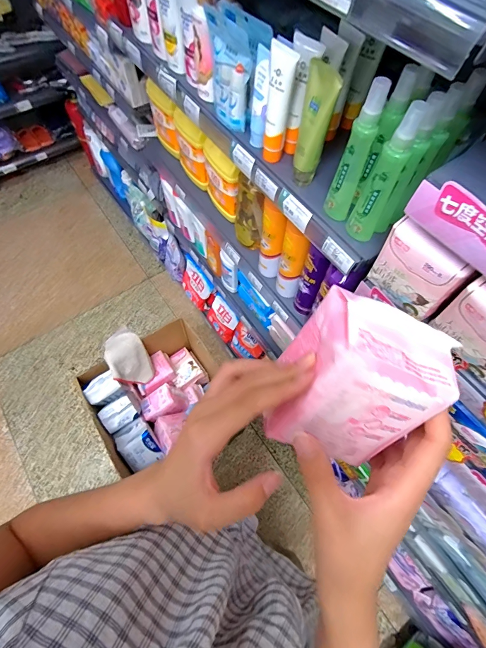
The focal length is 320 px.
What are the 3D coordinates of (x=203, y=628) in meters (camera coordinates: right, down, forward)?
(-0.025, 0.192, 0.204)

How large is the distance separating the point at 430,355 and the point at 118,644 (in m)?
0.26

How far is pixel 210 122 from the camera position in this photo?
617 millimetres

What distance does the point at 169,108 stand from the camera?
871mm

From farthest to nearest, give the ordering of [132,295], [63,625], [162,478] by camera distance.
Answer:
[132,295], [162,478], [63,625]

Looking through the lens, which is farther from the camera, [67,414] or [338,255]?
[67,414]

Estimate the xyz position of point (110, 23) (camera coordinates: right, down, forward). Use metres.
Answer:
(-0.306, -0.696, 0.747)

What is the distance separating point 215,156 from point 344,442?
76.4cm

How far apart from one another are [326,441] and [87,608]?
7.14 inches

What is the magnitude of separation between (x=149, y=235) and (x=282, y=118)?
1.26 meters

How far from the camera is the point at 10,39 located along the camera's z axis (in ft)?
4.63

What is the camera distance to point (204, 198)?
100.5 cm

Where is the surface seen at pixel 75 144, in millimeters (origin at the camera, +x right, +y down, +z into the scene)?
(-1019, -1089, 1959)

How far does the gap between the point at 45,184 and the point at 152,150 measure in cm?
122.5

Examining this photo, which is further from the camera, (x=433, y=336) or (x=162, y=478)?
(x=162, y=478)

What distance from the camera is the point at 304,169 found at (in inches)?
19.76

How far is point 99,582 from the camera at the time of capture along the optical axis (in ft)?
0.71

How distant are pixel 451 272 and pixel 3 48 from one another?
2.05 metres

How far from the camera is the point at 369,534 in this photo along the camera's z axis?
194mm

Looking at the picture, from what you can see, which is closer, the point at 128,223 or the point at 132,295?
the point at 132,295

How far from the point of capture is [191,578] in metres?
0.27

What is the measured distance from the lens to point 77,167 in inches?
78.45

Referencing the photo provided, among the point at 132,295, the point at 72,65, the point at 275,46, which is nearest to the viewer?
the point at 275,46
